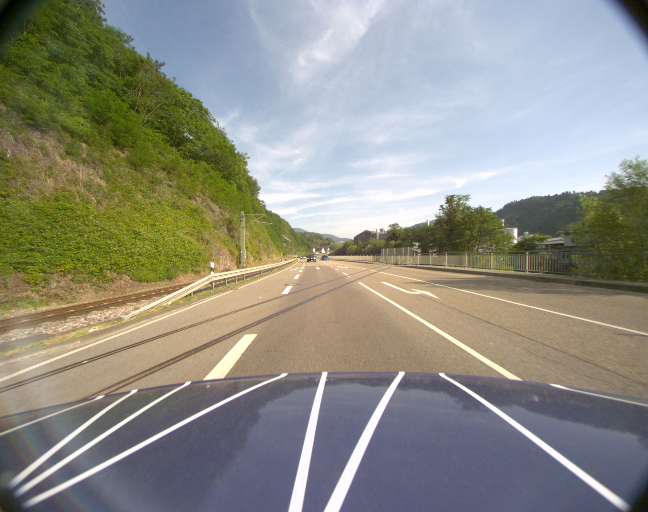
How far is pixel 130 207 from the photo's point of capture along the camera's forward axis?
18.6 meters

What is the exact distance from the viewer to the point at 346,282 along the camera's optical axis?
12690mm

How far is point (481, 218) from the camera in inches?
2041

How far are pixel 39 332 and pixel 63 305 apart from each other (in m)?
4.80

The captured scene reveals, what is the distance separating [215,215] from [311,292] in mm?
25241

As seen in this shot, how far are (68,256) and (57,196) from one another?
18.4 ft

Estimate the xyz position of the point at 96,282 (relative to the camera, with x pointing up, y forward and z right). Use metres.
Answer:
(-1.25, 11.70, -11.78)

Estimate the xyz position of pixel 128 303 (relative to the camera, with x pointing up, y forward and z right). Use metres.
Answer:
(-1.75, 8.87, -7.68)

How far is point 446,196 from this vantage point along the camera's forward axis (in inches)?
2526

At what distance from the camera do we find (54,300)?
32.1 feet

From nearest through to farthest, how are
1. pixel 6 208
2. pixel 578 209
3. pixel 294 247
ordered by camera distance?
pixel 578 209, pixel 6 208, pixel 294 247

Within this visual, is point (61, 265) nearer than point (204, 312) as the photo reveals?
No

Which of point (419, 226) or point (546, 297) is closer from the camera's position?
point (546, 297)

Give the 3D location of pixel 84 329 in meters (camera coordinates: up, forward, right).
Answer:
(-1.91, 6.16, -6.51)

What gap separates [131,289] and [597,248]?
2336cm

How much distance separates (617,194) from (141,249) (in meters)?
24.3

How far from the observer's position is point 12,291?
28.6 ft

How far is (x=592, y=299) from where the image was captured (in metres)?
6.67

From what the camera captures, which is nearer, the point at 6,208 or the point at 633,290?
the point at 633,290

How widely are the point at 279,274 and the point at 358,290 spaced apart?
39.9 feet

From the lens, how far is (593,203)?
31.8 ft

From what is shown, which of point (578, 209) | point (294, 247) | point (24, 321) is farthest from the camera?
point (294, 247)

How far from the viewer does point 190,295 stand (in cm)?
895
